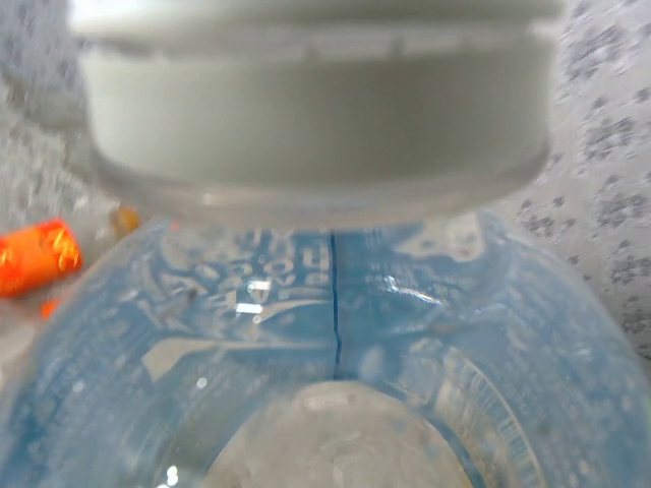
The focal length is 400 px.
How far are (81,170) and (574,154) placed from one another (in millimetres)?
615

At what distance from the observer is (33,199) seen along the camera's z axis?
1.617ft

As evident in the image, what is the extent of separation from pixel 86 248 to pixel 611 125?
1.892 feet

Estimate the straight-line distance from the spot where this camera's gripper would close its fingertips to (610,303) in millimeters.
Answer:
548

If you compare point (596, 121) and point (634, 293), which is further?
point (634, 293)

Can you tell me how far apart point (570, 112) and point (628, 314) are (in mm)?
285

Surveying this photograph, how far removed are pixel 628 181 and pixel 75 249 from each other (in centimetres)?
57.6

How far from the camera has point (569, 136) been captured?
40.8cm

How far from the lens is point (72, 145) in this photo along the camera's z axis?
57.8cm

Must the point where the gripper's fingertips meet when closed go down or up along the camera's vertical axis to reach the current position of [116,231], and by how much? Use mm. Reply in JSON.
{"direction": "up", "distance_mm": 50}

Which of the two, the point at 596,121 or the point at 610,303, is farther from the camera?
the point at 610,303

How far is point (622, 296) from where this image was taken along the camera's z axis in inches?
19.33

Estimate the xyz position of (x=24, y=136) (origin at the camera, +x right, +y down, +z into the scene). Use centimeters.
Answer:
(-43.9, -15.7, 57.1)

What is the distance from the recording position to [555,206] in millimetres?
458

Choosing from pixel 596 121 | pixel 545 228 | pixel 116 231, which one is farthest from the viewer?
pixel 545 228

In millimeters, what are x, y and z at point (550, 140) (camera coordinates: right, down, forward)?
(238, -110, 419)

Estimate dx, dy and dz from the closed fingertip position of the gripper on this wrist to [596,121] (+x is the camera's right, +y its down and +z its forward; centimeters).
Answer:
(26.6, -15.7, 29.6)

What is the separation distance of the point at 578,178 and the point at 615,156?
0.129 ft

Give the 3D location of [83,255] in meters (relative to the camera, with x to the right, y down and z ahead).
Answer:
(-0.277, 0.013, 0.450)

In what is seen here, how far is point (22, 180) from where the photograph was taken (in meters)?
0.511

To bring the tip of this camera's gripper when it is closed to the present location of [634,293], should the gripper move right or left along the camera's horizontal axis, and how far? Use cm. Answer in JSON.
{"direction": "right", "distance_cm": 37.6}

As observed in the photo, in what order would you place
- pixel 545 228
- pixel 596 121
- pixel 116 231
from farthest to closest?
pixel 545 228 > pixel 116 231 > pixel 596 121

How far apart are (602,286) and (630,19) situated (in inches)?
11.94

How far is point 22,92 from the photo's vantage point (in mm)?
645

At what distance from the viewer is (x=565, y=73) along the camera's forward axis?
14.83 inches

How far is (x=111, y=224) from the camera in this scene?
1.607 ft
